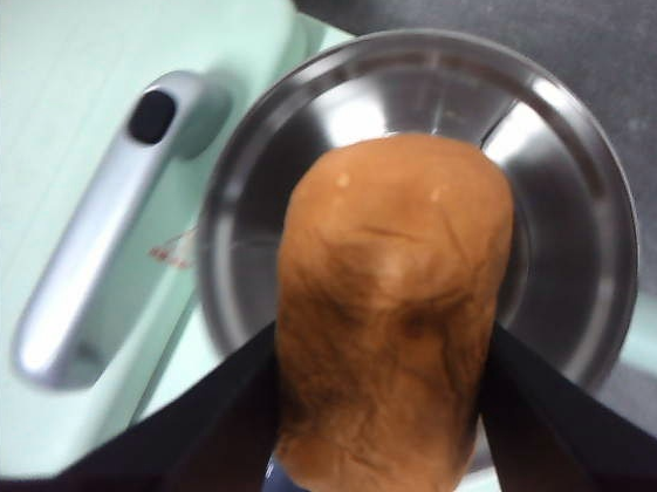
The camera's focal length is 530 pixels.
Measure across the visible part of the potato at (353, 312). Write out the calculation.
Actual size ≈ 4.1 cm
Opposite edges: (277, 310), (495, 316)
Size in the image = √((495 - 277)² + (316 - 310)²) = 218 px
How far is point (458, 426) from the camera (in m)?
0.097
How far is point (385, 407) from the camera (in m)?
0.095
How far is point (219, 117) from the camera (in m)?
0.234
